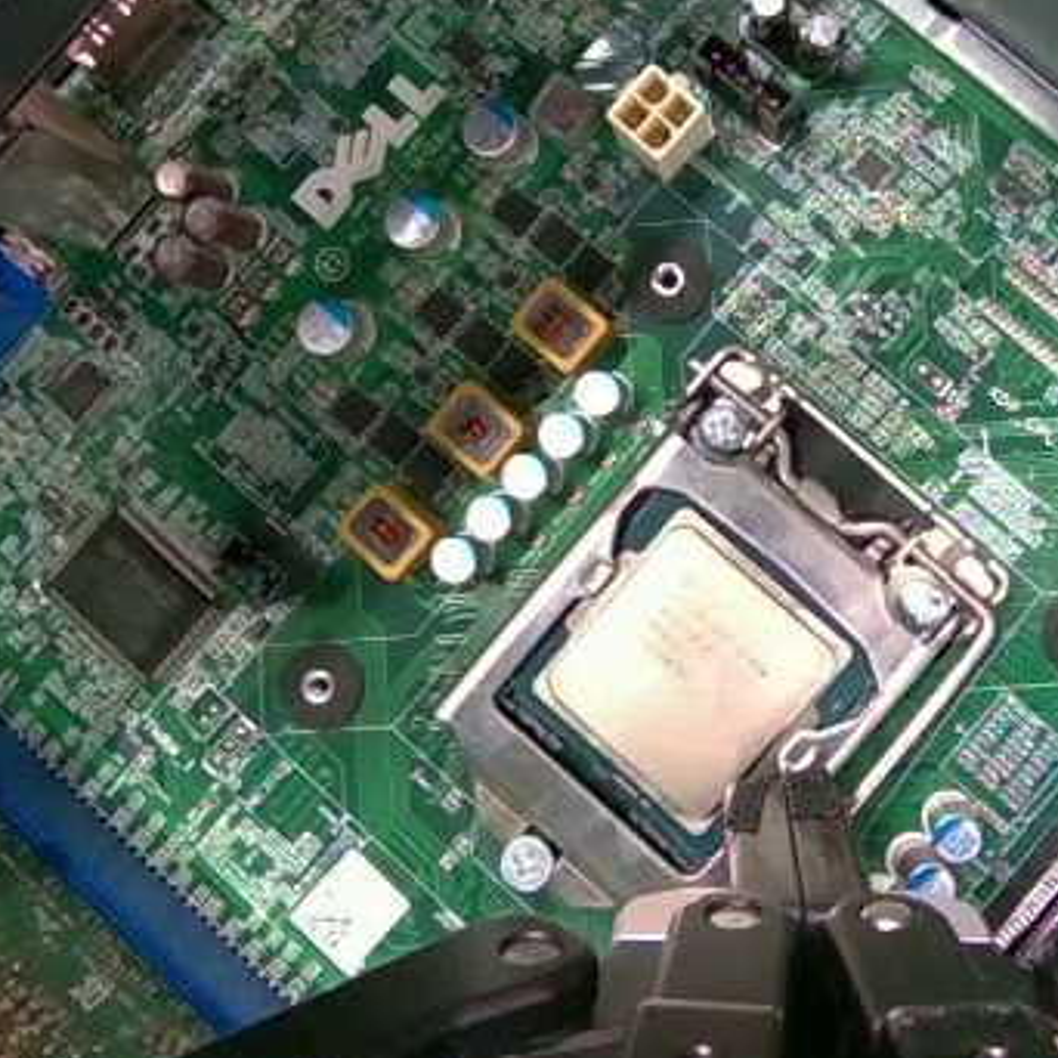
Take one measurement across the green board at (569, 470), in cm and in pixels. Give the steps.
Real size ≈ 15.8 cm
Edges: (212, 917), (916, 38)
Size in pixels = √((916 − 212)² + (917 − 38)²) = 1126 px
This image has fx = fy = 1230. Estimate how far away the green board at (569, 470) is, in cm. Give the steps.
Distance from the camera = focal length × real size / size in pixels = 1230 × 15.8 / 1126 = 17.3 cm
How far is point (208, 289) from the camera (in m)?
0.177
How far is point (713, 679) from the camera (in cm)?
16.2
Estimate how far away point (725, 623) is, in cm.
16.2
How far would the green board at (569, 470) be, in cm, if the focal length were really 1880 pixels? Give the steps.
Distance from the camera = focal length × real size / size in pixels = 1880 × 15.8 / 1126 = 26.4 cm
